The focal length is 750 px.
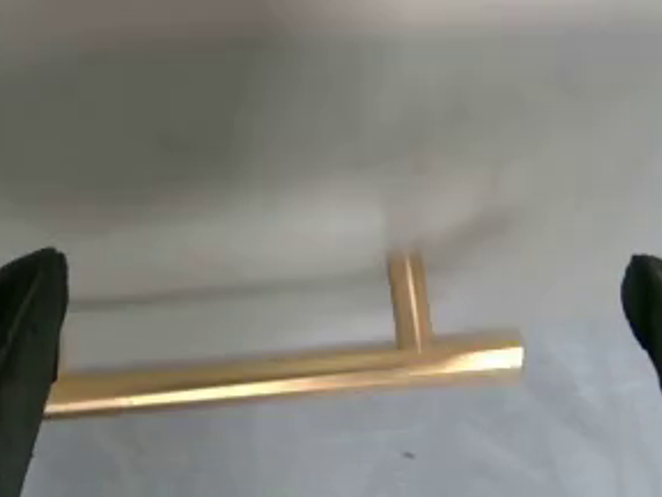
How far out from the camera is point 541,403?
66.9 centimetres

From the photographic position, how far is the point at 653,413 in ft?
2.228

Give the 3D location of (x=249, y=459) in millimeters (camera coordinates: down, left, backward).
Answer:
(180, 71, -627)

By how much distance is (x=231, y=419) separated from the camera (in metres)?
0.635

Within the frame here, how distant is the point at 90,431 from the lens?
24.58 inches

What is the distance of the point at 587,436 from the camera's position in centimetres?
66.7

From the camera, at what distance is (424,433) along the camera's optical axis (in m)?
0.649

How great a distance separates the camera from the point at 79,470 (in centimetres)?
61.3

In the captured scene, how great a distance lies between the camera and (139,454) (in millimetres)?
621

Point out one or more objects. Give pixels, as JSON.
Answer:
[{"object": "handle", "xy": [279, 369]}]

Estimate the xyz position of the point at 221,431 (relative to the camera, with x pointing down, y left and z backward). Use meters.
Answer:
(0.158, 0.095, -0.632)
